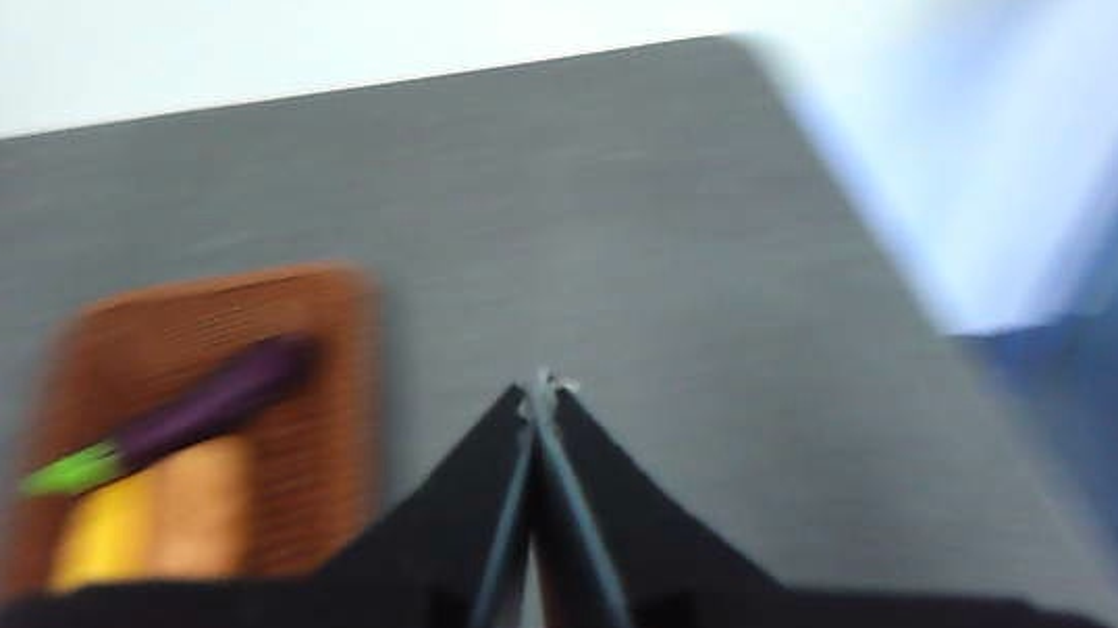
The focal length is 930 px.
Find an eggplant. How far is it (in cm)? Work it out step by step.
Location: (208, 398)
Opposite edges: (63, 494), (317, 344)
Size in pixels = sqrt((317 - 63)^2 + (494 - 344)^2) = 295 px
Physical size ≈ 18.2 cm
Distance from the camera = focal length * physical size / size in pixels = 930 * 18.2 / 295 = 57.4 cm
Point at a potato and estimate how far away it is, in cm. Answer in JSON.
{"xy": [208, 508], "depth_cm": 52.1}
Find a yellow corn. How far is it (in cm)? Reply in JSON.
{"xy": [98, 535], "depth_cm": 52.7}
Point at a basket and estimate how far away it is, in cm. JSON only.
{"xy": [312, 394], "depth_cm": 64.6}
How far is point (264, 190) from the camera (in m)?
0.814
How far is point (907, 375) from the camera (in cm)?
67.6
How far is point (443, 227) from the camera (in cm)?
78.3
